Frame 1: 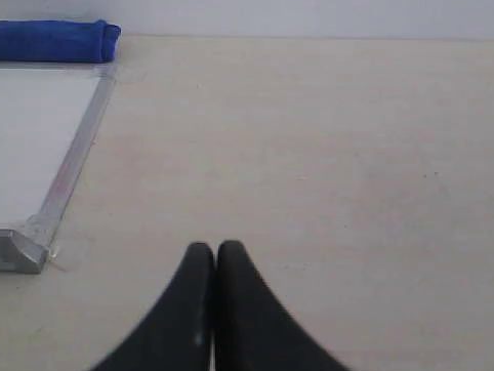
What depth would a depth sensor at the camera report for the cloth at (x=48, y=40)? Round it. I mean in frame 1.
around 0.55 m

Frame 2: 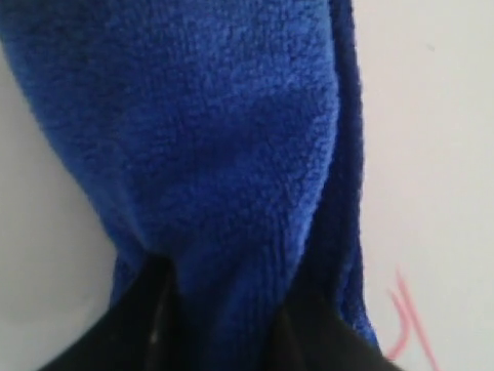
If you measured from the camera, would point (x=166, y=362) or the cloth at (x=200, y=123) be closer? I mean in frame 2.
point (x=166, y=362)

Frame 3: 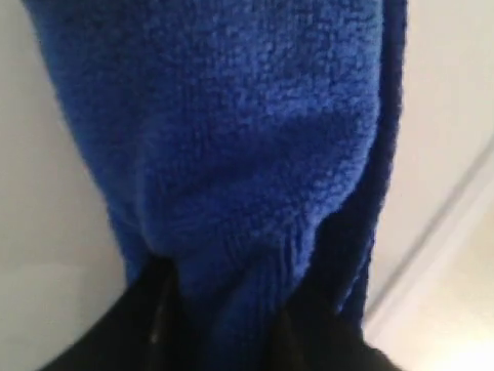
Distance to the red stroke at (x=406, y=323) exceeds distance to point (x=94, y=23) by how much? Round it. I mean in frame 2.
around 0.09 m

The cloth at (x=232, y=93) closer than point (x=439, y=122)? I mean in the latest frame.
yep

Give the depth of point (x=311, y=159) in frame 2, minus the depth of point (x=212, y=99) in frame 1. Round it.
-0.43 m

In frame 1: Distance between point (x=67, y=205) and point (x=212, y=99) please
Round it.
around 0.20 m

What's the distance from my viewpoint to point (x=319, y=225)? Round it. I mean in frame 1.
around 0.39 m

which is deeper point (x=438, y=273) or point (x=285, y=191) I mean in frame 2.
point (x=438, y=273)

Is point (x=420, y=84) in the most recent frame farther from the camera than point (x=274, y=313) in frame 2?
yep

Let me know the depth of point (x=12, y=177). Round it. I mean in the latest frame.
around 0.11 m

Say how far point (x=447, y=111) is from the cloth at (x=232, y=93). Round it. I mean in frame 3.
around 0.09 m

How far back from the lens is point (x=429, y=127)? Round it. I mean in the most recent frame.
around 0.15 m

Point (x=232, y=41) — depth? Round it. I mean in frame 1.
around 0.64 m

